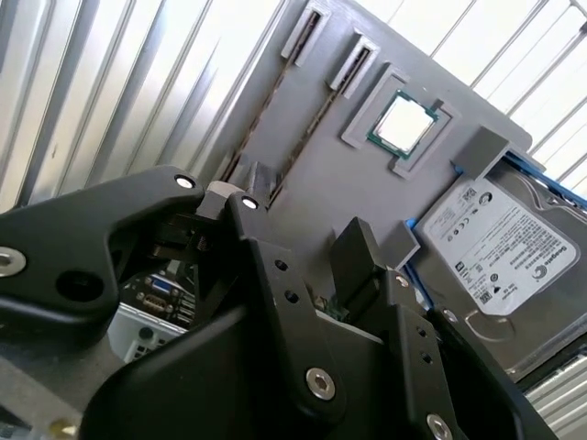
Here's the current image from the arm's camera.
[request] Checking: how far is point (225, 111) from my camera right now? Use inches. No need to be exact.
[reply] ~10 in
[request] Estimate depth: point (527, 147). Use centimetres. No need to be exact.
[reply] ~27 cm
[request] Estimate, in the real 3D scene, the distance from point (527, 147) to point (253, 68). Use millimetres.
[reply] ~213 mm
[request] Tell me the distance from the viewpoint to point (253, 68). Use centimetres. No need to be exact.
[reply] ~24 cm
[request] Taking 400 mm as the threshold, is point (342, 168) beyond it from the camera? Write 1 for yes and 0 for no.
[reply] 0
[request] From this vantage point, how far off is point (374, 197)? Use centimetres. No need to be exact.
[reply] ~29 cm
